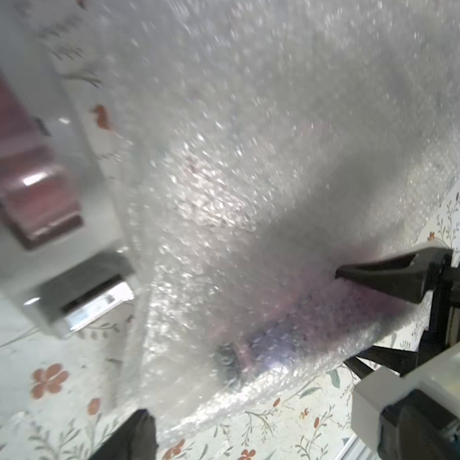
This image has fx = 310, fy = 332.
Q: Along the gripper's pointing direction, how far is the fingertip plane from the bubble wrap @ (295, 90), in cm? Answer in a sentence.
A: The gripper's remaining advance to be level with the bubble wrap @ (295, 90) is 18.8 cm.
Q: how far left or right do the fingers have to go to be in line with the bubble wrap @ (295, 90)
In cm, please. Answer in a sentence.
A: The side offset from the fingertips to the bubble wrap @ (295, 90) works out to 1.7 cm to the right.
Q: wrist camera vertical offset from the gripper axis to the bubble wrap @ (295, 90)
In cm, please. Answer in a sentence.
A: According to the wrist camera, the bubble wrap @ (295, 90) sits relative to the claw's center line at 8.3 cm up.
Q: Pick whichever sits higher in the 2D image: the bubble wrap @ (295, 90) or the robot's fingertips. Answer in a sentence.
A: The bubble wrap @ (295, 90) is higher in the 2D image.
